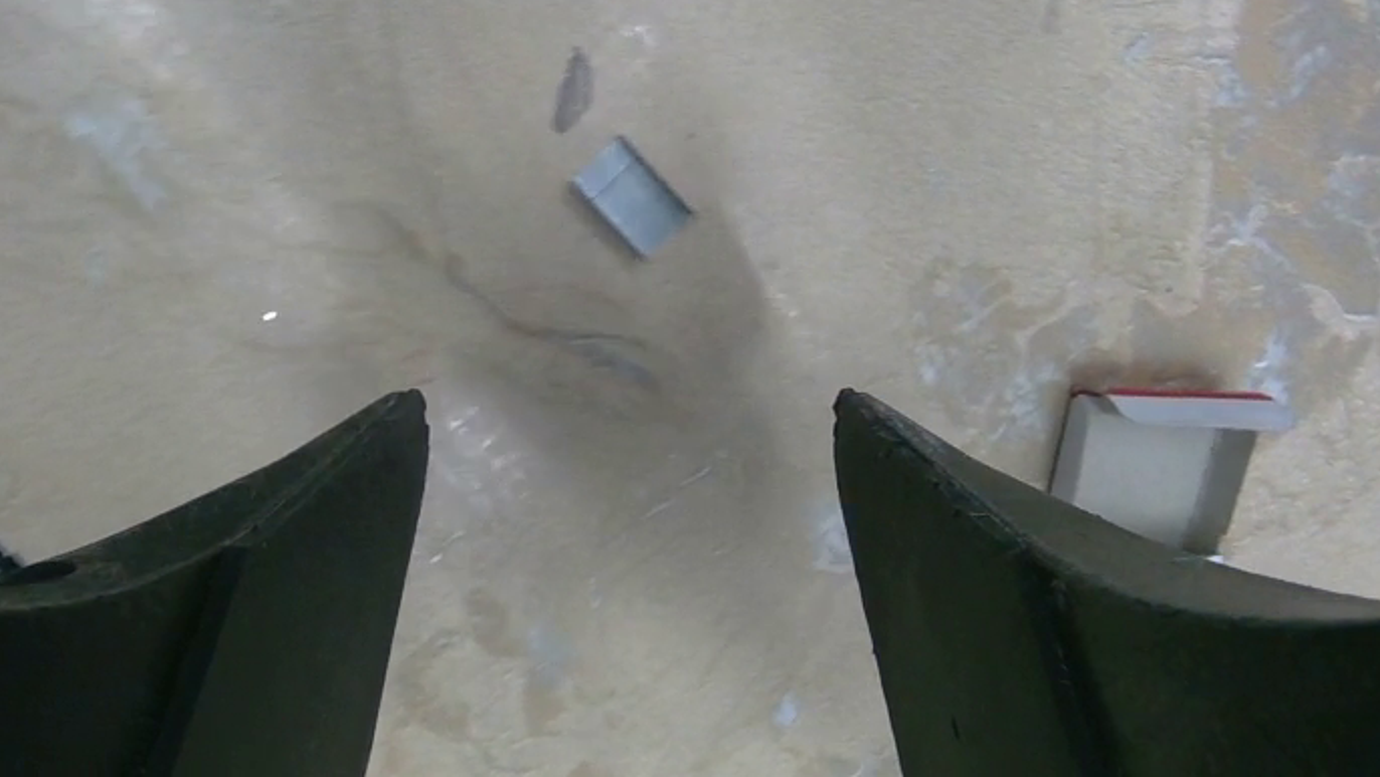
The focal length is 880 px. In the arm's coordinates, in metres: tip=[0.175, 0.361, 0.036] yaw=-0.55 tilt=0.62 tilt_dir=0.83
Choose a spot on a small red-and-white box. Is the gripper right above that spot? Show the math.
Small red-and-white box: at (1165, 461)
Where the gripper would land: (606, 408)
Offset right in the picture ≈ 0.121 m
Offset up in the picture ≈ -0.015 m
Picture right, in the arm's axes = (cos(yaw), sin(yaw)) = (cos(-0.55), sin(-0.55)) = (0.853, -0.523)
Picture up, in the arm's axes = (-sin(yaw), cos(yaw)) = (0.523, 0.853)
Move = offset right × picture right + offset up × picture up = 0.121 × (0.853, -0.523) + (-0.015) × (0.523, 0.853) = (0.095, -0.076) m
Goal = tip + move = (0.175, 0.361) + (0.095, -0.076) = (0.270, 0.285) m
Distance to move = √(0.095² + (-0.076)²) = 0.122 m
Lined up (within 0.02 m)? 0.122 ≥ 0.02, so no
